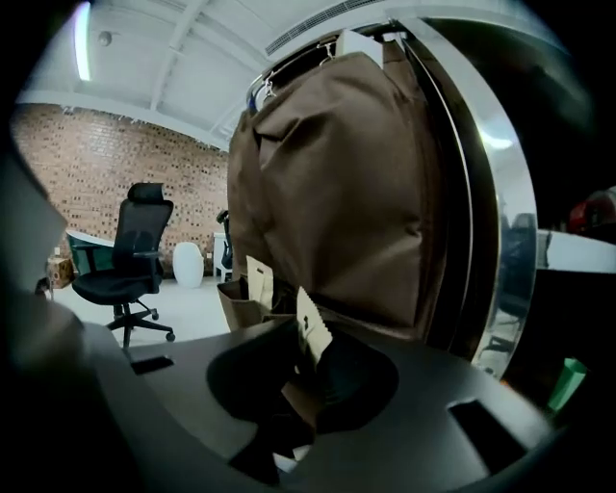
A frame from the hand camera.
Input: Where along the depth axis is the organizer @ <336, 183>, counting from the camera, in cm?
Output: 7.0
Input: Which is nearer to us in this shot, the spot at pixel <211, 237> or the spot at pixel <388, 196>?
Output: spot at pixel <388, 196>
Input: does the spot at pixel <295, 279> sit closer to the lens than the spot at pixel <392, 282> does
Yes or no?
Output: no
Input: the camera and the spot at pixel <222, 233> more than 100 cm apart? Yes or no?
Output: yes
